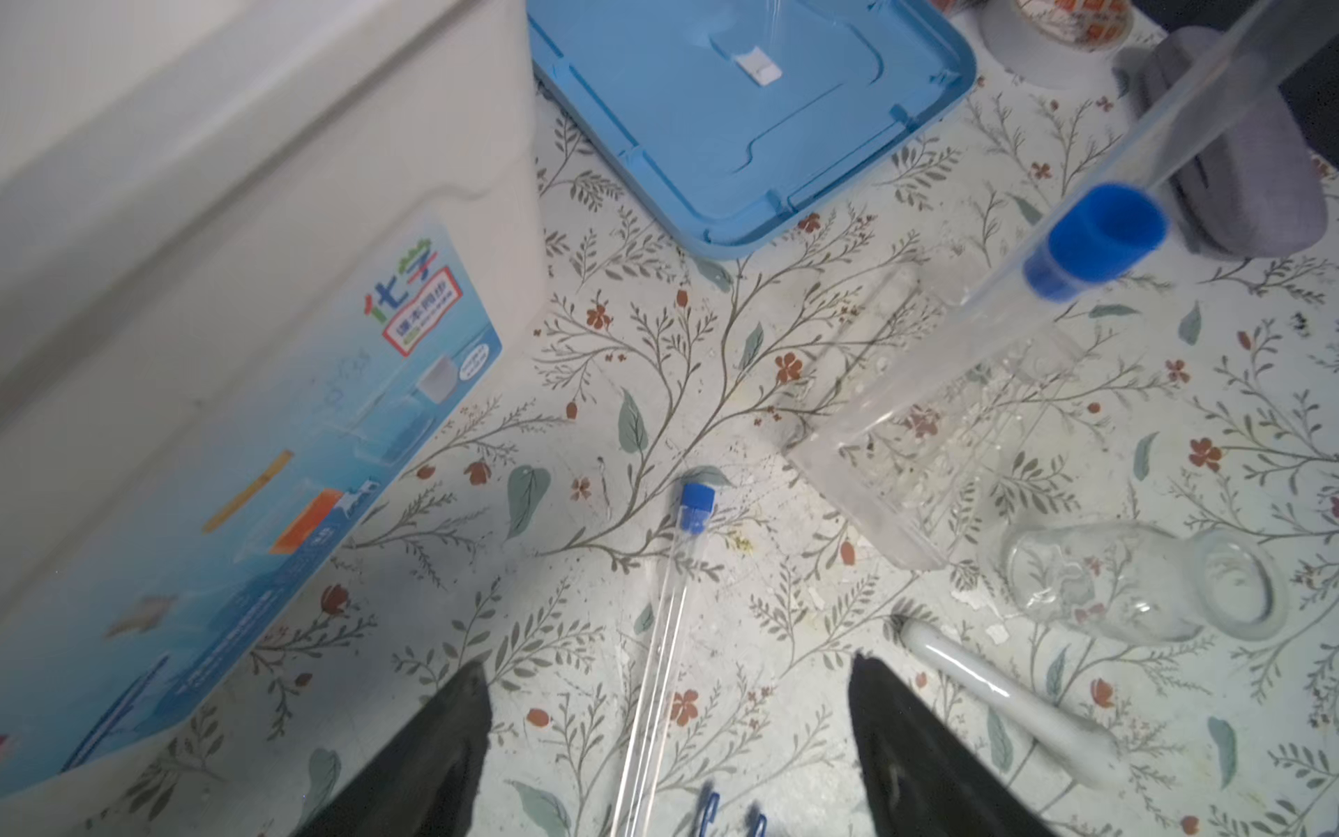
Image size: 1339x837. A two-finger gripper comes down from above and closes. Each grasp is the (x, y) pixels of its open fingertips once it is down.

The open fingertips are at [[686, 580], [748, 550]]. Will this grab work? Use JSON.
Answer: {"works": false, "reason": "misses"}

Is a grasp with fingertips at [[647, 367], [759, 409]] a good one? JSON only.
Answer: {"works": false, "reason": "misses"}

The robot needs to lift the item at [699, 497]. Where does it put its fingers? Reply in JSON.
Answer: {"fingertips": [[656, 500], [730, 520]]}

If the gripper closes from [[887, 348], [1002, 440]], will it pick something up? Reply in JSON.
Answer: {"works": false, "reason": "misses"}

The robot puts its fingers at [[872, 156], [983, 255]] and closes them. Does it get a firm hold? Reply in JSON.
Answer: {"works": false, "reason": "finger_hits_object"}

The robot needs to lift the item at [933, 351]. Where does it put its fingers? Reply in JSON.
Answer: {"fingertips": [[1035, 198], [1066, 444]]}

